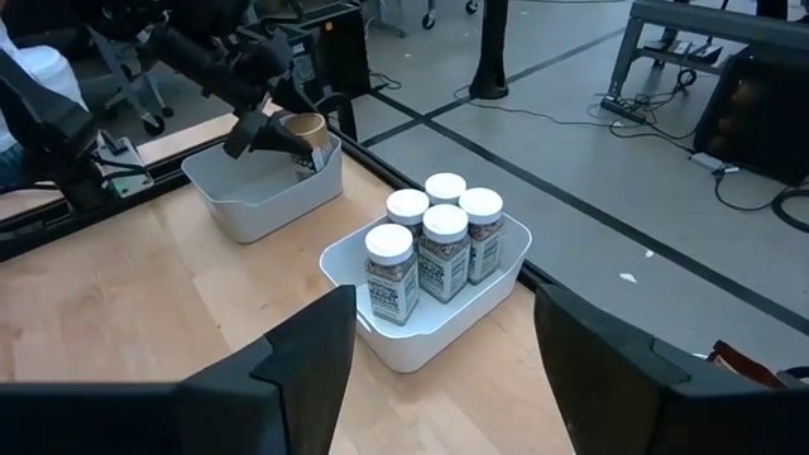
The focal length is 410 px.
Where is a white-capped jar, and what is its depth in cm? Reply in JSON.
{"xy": [392, 271], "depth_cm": 38.8}
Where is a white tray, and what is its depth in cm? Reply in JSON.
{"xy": [406, 345], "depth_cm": 36.1}
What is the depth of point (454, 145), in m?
2.26
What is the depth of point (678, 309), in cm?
141.7
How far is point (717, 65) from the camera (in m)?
2.29
